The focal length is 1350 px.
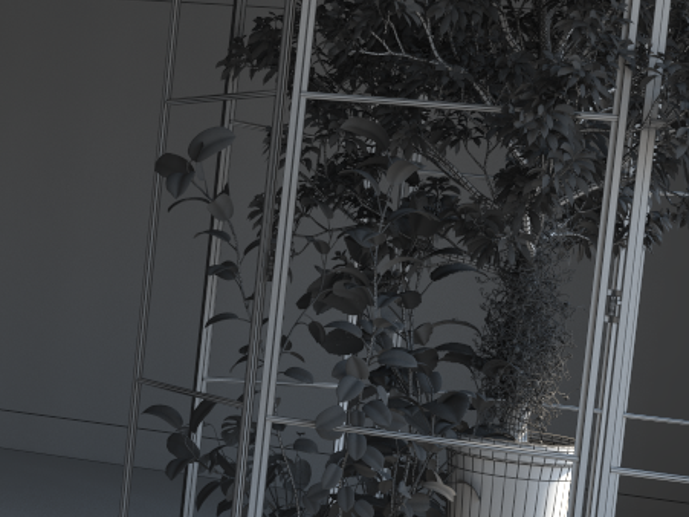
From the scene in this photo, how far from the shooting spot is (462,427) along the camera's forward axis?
5.15 metres

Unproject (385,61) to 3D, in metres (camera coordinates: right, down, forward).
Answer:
(0.16, -0.78, 5.44)

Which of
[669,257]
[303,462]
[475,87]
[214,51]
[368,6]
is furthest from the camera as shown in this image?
[214,51]

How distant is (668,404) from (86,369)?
463 cm

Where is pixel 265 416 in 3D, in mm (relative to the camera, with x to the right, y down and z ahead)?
(-274, 546, 4648)

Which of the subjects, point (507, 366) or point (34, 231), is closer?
point (507, 366)

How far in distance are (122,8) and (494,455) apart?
6987 millimetres

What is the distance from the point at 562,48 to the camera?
5501 millimetres

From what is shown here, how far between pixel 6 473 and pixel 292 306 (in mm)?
2530

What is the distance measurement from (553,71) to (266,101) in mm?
6617

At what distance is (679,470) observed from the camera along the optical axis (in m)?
10.0

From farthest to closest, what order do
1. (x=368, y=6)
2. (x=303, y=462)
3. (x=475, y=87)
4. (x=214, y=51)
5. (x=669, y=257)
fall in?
(x=214, y=51) → (x=669, y=257) → (x=303, y=462) → (x=475, y=87) → (x=368, y=6)

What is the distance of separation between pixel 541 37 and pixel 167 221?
6.03m

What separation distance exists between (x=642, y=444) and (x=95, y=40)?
213 inches

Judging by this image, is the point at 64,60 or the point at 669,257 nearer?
the point at 669,257

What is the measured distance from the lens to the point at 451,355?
18.2 ft

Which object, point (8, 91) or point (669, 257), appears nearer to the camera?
point (669, 257)

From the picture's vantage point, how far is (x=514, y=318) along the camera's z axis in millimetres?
5375

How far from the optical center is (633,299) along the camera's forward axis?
4412mm

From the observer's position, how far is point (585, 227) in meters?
5.79

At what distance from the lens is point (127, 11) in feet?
36.4

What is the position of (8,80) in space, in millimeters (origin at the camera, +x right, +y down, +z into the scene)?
(-2789, -1472, 11302)

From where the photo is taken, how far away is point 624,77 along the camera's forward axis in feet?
14.6
